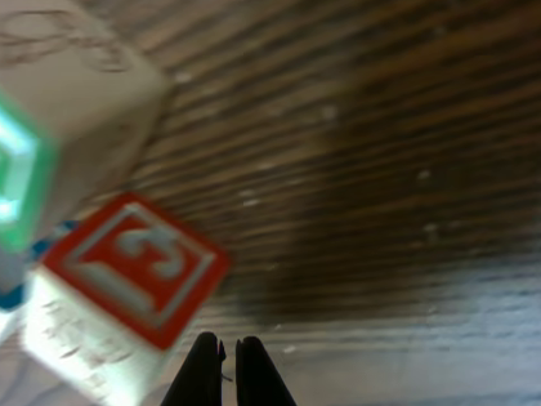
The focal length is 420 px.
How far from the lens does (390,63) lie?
0.064 m

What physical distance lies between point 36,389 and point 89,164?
0.161 meters

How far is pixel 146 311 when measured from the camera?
0.252 feet

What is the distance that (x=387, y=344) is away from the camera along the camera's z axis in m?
0.092

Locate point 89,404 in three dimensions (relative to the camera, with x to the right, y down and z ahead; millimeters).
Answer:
(-74, 82, 165)

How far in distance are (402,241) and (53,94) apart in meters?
0.063

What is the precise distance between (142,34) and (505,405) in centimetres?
10.3

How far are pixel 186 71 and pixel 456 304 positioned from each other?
67 mm

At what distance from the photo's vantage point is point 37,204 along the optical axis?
0.204ft

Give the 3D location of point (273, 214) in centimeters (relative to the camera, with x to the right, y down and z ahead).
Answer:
(0.1, 0.2, 8.5)

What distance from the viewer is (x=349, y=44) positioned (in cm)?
6.5

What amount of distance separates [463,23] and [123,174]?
68mm

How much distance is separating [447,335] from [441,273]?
15mm

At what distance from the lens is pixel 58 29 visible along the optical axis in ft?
0.222

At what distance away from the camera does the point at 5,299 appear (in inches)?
3.48

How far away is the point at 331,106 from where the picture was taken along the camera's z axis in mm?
70

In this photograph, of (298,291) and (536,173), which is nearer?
(536,173)

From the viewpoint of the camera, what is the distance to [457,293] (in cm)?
7.9

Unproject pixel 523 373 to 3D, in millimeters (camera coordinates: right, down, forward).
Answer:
(48, 32, 83)

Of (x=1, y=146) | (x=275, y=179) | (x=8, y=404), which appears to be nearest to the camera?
(x=1, y=146)

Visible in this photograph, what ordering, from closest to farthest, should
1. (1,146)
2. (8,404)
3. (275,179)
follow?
(1,146), (275,179), (8,404)

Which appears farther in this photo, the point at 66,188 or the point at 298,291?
the point at 298,291
